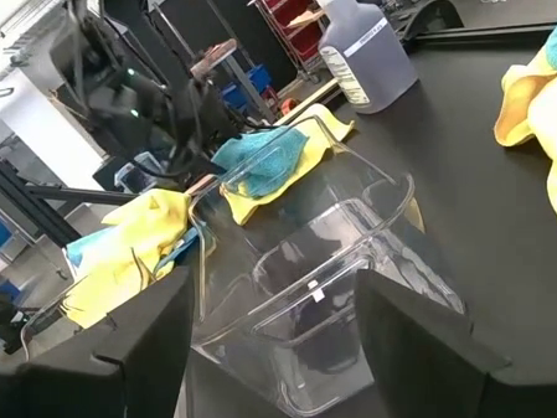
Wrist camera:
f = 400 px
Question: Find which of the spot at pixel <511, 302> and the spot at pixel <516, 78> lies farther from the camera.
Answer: the spot at pixel <516, 78>

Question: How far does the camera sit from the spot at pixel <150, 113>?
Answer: roughly 498 mm

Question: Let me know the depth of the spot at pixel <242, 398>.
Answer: roughly 325 mm

